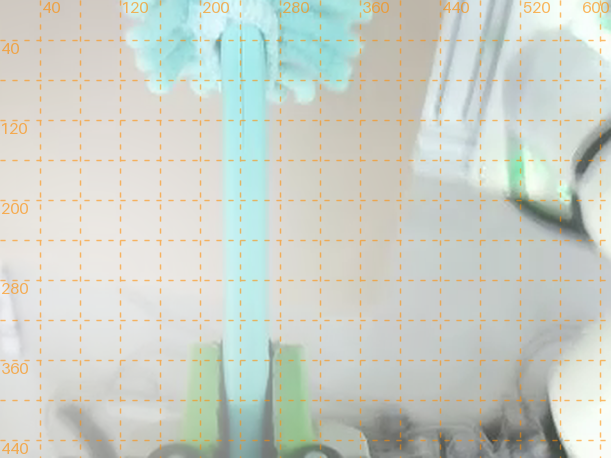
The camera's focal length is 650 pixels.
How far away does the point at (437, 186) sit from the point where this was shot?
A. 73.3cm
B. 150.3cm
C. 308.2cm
B
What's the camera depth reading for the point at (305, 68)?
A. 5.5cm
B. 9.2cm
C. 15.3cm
C
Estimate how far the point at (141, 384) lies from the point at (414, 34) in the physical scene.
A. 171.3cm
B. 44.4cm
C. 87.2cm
A
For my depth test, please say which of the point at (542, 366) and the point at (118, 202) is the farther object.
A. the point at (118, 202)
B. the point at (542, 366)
B
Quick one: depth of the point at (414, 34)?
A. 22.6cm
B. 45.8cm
B
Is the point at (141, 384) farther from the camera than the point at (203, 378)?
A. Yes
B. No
A
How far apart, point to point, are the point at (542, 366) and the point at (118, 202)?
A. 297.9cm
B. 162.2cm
B
